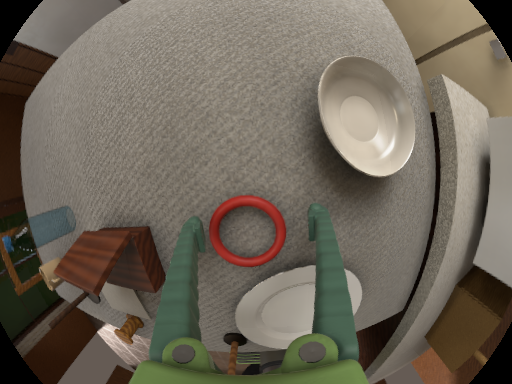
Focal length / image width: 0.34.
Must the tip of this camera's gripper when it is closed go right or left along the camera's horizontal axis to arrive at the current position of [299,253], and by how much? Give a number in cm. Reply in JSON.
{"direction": "right", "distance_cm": 7.1}

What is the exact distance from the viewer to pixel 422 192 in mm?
245

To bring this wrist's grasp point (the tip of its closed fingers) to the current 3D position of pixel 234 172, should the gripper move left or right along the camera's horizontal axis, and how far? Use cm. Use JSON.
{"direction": "left", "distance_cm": 3.0}

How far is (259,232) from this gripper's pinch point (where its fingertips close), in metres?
0.03

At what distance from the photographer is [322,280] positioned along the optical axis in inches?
3.20

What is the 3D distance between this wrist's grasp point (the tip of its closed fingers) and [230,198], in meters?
0.05

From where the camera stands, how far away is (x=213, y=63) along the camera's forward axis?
213 millimetres

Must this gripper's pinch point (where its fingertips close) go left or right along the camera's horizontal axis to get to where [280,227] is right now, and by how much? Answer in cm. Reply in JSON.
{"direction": "right", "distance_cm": 3.5}

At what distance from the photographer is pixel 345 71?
0.19 m

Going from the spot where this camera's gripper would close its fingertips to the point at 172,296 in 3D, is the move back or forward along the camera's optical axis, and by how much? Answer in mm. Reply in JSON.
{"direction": "back", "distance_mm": 152}

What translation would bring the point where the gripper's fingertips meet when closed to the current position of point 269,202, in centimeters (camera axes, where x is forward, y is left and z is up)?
(0.9, -1.9, 2.9)

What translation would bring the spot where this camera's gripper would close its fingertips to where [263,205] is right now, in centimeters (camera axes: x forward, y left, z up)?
(0.4, -1.1, 2.5)

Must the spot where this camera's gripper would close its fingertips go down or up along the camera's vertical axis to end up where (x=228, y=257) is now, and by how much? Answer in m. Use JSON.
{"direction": "down", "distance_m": 0.056}

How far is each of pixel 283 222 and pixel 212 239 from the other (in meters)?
0.11

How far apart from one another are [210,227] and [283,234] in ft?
0.35

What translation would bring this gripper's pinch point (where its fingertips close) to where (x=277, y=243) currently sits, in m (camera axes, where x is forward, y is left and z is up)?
(0.014, -0.032, -0.032)

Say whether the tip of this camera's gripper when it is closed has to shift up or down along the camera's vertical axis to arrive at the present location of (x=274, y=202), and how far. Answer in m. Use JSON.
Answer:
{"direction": "up", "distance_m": 0.028}

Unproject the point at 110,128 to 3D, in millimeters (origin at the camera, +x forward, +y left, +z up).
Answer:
(228, 273, 119)

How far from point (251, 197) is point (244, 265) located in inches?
4.22

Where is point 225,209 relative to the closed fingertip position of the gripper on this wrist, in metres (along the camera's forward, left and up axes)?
(0.005, 0.041, 0.020)
